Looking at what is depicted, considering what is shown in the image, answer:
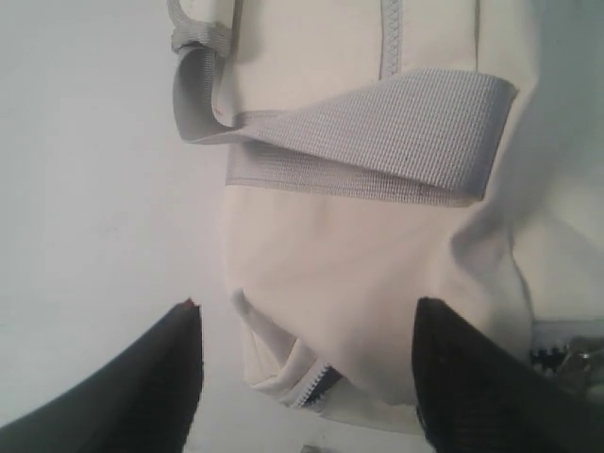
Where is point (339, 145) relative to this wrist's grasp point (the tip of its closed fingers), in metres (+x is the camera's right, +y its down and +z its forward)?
(0.012, -0.053, 0.041)

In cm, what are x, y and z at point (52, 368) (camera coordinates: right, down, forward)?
(-12.8, 8.4, 24.3)

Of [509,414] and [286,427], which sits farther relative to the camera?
[286,427]

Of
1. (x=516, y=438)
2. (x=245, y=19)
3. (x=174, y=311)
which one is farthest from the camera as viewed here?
(x=245, y=19)

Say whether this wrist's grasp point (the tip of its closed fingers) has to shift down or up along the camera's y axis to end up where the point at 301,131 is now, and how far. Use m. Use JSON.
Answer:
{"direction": "up", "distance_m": 0.059}

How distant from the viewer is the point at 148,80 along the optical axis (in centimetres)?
24.4

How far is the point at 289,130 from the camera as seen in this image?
17.1 cm

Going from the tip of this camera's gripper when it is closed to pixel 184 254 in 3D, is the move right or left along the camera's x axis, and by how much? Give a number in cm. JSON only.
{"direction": "left", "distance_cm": 6.4}

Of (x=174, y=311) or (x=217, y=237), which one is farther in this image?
(x=217, y=237)

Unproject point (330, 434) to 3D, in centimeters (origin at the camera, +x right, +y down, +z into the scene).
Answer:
(1.7, 12.8, 26.3)

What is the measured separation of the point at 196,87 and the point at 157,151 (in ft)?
0.13

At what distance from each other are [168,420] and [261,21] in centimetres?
19.0

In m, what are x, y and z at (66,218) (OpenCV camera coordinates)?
(-0.120, 0.007, 0.241)

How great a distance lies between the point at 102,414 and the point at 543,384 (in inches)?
2.77

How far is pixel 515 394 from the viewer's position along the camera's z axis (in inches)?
2.96

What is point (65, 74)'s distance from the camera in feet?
0.79

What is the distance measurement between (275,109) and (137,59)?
0.08m

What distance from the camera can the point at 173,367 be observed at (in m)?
0.09

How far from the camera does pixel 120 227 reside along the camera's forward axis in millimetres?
244

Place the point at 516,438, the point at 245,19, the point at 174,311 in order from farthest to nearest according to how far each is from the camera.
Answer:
the point at 245,19
the point at 174,311
the point at 516,438

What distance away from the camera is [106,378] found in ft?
0.26

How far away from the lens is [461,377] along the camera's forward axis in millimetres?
90

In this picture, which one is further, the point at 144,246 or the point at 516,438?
the point at 144,246

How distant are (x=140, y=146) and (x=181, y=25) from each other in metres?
0.07

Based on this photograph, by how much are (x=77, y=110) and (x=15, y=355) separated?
12.9 cm

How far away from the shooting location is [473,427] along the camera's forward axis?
85mm

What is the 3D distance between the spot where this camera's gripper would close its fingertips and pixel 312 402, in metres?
0.12
